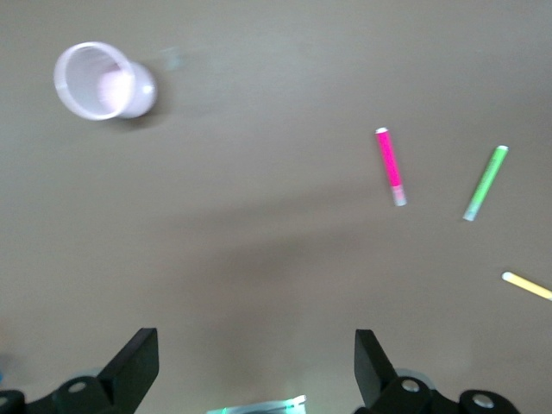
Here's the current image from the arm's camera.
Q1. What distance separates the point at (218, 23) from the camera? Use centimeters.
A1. roughly 48 centimeters

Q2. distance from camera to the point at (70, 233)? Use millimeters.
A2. roughly 554 millimeters

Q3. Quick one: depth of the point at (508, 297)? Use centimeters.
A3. roughly 61 centimeters

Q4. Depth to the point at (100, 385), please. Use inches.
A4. roughly 4 inches

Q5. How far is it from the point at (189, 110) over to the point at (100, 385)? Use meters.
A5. roughly 0.46 meters

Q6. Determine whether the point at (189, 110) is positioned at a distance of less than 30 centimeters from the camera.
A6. no

